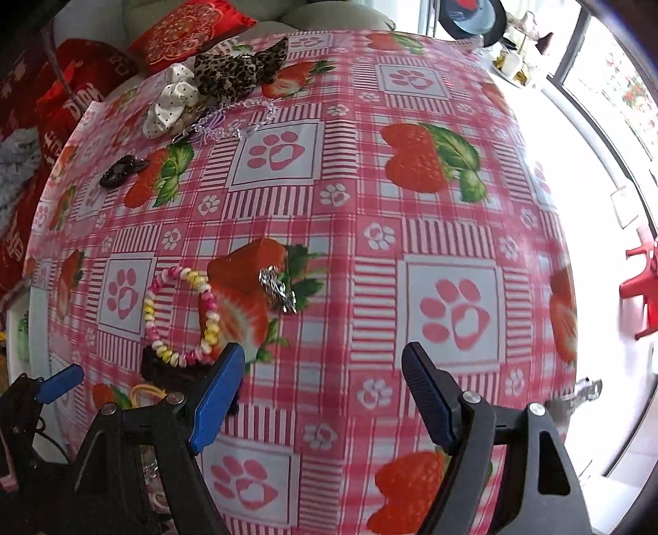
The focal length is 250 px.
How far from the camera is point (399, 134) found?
0.175 m

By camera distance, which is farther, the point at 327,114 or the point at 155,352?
the point at 327,114

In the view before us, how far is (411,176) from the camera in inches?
6.45

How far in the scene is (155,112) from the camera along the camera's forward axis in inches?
7.33

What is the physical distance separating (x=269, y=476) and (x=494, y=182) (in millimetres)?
268

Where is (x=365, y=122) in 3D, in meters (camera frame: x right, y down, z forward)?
(0.037, -0.133, 0.181)

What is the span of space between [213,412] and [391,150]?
19.8 cm

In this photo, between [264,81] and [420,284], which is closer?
[420,284]

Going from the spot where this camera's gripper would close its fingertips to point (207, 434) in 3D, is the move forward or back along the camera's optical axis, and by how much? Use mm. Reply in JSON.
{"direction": "back", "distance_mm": 64}

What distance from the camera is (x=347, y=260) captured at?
0.498 feet

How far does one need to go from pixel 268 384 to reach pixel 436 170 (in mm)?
188

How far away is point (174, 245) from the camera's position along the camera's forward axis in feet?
0.563

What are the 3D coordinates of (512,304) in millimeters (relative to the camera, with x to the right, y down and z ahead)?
(127, 16, 134)

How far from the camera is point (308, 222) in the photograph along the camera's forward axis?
0.163m

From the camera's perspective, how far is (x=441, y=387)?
0.076 m

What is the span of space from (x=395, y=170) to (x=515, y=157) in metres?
0.129

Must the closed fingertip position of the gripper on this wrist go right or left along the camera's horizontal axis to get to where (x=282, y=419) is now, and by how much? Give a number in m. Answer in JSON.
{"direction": "left", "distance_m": 0.025}

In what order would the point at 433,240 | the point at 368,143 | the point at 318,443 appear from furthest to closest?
the point at 368,143 → the point at 433,240 → the point at 318,443

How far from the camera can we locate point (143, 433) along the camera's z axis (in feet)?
0.183

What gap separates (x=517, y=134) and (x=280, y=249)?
26.2 centimetres

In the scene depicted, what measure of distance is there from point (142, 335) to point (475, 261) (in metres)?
0.246

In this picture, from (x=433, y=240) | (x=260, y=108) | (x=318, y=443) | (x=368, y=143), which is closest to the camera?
(x=318, y=443)

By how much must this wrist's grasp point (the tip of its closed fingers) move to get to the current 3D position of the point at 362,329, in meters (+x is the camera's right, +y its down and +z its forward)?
(0.022, -0.009, 0.012)

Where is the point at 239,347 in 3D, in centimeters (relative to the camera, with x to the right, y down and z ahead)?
(-3.8, 3.1, 11.1)

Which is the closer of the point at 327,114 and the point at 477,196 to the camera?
the point at 477,196

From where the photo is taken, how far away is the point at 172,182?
190 mm

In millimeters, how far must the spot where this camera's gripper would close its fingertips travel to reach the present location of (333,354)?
12
